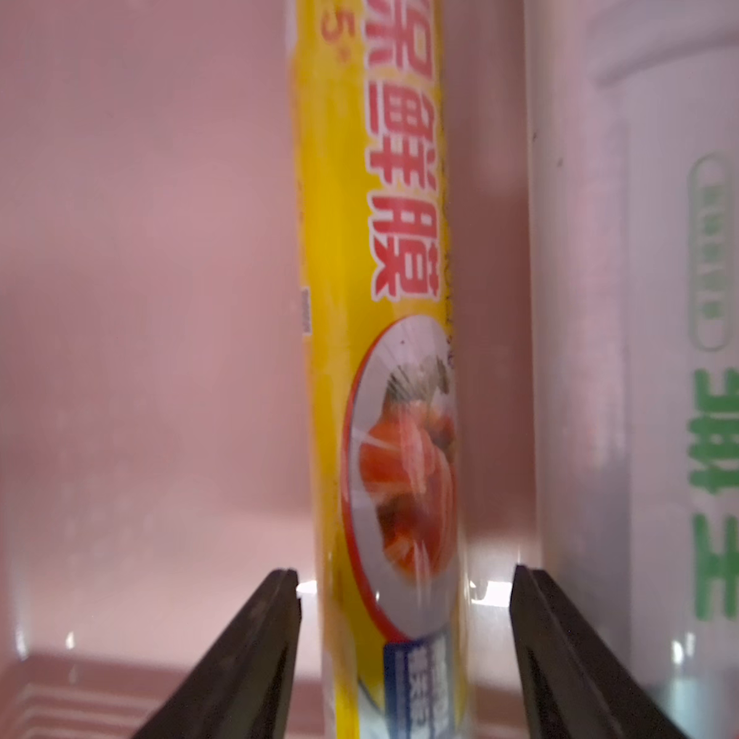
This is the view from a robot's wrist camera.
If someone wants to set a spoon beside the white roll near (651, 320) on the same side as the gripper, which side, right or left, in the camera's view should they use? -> left
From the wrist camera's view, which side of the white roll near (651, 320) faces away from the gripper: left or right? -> right
